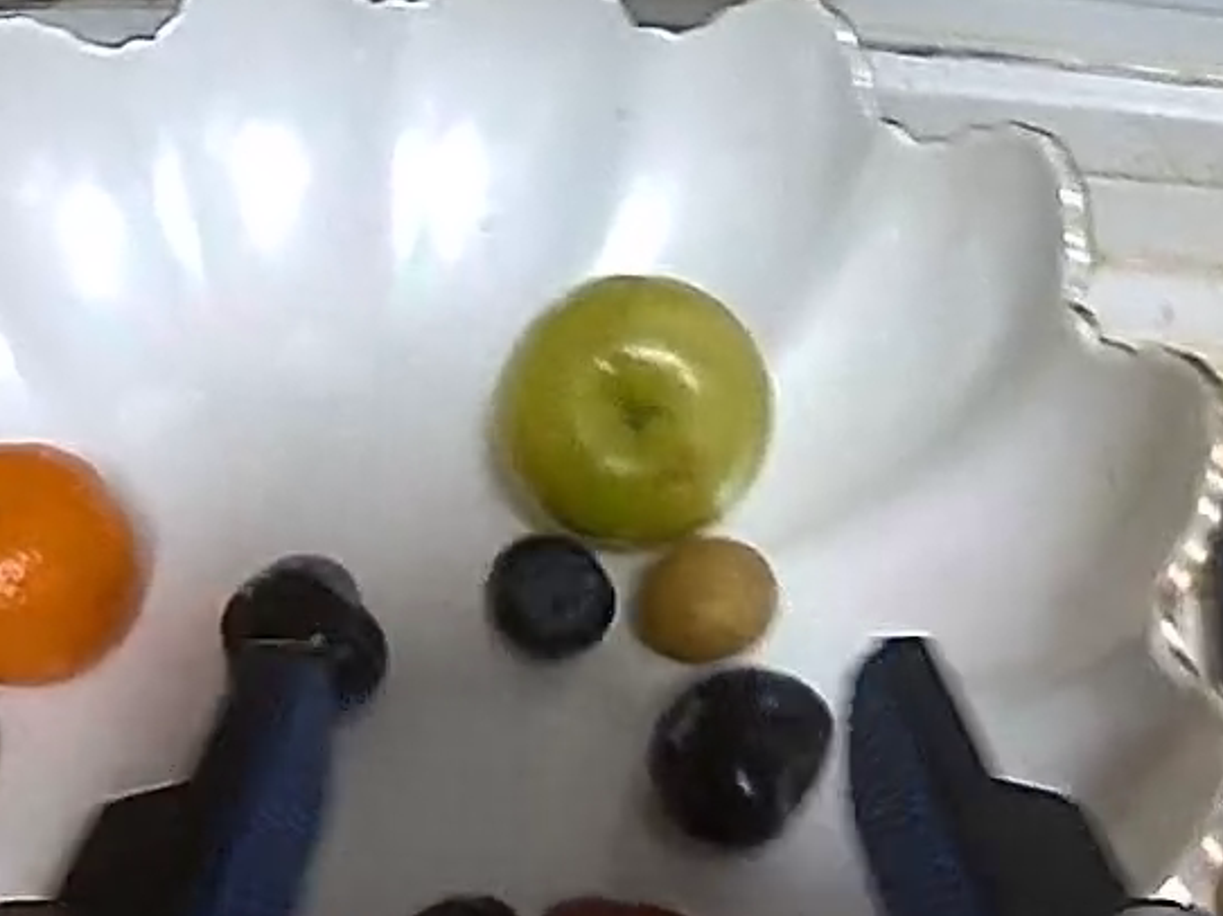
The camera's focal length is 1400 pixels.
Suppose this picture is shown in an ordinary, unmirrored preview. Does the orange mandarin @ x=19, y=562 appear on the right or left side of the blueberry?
Left
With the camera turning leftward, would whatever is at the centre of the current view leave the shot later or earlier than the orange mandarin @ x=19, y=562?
Earlier
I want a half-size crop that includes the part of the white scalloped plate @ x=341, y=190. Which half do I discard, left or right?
Right
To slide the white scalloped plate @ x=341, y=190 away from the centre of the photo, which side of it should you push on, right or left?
Right
